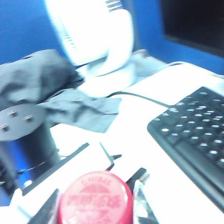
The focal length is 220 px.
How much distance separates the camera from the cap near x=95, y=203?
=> 9.0 cm
